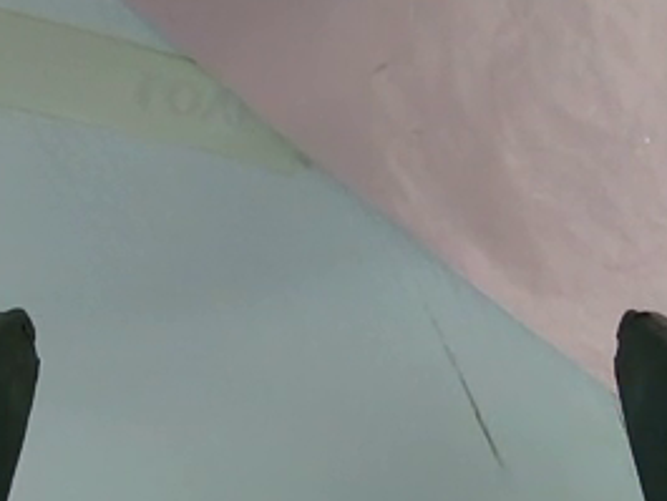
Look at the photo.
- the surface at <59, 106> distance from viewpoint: 261 millimeters
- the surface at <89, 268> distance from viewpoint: 284 millimeters
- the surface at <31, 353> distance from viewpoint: 151 millimeters
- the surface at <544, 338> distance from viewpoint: 283 millimeters
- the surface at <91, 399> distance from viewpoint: 306 millimeters
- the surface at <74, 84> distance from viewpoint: 258 millimeters
